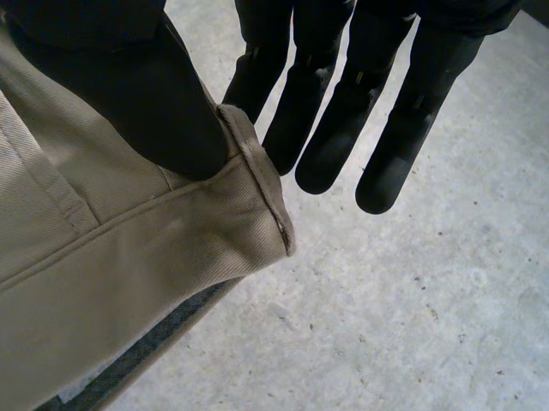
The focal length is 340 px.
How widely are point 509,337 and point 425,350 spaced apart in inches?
7.85

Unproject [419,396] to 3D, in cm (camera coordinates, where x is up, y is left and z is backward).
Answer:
(-39.5, -30.0, -68.0)

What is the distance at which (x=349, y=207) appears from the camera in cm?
80.2

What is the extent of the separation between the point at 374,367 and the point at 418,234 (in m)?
0.316

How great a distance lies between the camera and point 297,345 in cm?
69.1

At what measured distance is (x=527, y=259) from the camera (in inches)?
31.50

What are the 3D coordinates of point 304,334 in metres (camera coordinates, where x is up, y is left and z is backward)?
(-0.274, -0.068, -0.699)

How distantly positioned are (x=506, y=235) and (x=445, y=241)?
0.532ft

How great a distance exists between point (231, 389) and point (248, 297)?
0.579ft

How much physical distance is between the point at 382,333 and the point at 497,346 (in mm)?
258

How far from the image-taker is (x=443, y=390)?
27.08 inches

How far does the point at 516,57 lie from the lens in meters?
1.007

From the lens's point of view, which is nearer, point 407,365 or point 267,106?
point 407,365

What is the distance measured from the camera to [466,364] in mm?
709

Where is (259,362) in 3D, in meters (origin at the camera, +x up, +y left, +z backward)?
(-0.321, 0.024, -0.675)

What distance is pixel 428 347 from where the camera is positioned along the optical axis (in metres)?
0.713

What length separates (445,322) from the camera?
0.734 m

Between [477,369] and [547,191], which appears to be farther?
[547,191]

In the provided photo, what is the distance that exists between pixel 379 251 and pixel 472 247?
0.231 metres

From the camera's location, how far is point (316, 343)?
696mm
